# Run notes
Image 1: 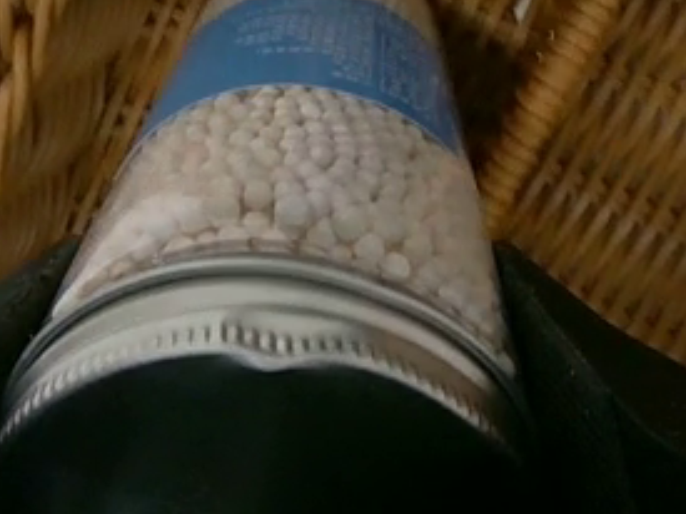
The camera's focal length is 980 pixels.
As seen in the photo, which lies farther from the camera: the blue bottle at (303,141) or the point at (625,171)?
the point at (625,171)

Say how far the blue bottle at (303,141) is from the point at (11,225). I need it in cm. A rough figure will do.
12 cm

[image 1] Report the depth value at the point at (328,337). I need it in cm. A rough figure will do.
9 cm

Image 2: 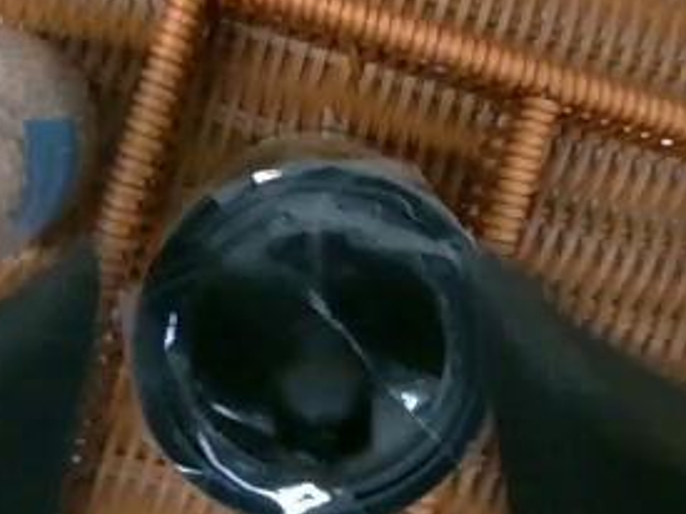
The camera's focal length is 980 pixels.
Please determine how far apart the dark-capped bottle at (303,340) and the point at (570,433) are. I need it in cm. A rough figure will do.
7 cm

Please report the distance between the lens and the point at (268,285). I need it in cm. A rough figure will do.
15 cm

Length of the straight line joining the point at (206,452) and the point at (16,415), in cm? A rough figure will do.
5 cm

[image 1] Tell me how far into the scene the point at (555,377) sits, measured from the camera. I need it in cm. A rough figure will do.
9 cm

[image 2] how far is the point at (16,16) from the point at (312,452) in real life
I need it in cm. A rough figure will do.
16 cm

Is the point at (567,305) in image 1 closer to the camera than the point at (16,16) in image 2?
yes

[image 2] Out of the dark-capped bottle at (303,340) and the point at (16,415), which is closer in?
the point at (16,415)

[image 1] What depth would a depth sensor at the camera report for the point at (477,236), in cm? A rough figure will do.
12 cm

